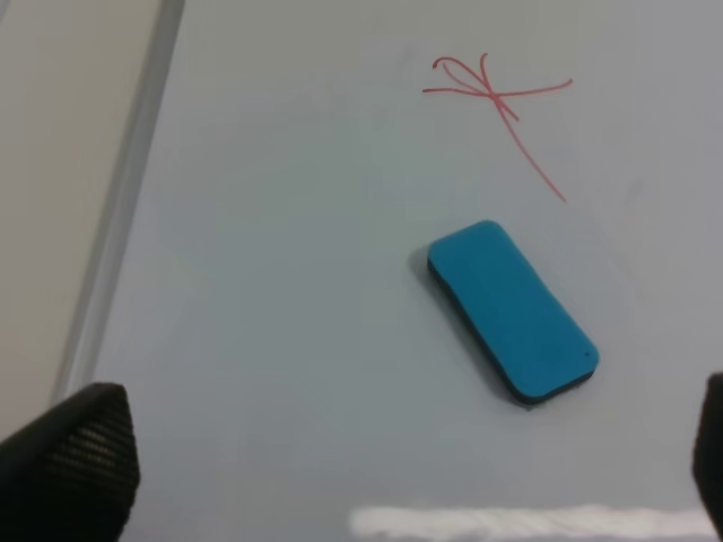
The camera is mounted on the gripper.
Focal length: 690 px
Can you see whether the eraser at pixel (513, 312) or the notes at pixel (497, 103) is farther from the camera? The notes.
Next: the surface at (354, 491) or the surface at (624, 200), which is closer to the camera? The surface at (354, 491).
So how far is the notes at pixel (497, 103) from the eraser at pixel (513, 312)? 6.0 inches.
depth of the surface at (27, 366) 15.2 inches.
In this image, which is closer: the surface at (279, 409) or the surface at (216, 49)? The surface at (279, 409).
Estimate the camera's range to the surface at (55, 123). 17.5 inches.
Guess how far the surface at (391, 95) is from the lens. 18.0 inches.
